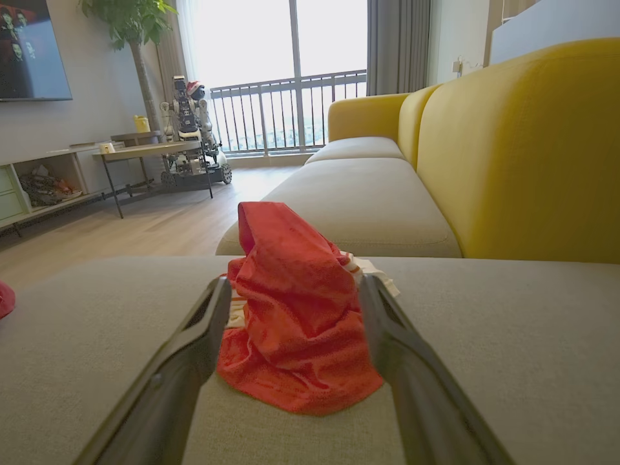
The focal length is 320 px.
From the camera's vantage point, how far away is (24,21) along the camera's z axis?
2016 millimetres

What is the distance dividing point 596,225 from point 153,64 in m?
3.909

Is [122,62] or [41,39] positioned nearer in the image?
[41,39]

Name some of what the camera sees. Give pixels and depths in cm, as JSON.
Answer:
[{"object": "garment", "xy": [296, 323], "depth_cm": 26.8}]

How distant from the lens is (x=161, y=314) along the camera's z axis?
39.4cm

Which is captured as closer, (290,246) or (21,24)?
(290,246)

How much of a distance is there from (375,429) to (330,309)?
0.094 metres

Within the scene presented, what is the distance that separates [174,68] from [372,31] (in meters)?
2.143

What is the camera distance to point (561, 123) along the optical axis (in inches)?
18.84

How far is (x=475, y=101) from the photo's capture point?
0.683 metres

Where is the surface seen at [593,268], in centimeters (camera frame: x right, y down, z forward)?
(38.7, 4.9, 45.3)

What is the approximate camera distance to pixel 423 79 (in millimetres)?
3068

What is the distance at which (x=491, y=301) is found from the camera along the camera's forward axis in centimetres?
38.5

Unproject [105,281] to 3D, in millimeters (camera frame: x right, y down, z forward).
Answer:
(-332, 81, 502)

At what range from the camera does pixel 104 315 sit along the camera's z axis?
40.7 centimetres

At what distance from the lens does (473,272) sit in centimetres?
45.6

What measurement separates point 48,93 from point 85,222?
100.7cm

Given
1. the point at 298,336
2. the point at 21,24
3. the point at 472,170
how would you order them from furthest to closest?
the point at 21,24, the point at 472,170, the point at 298,336
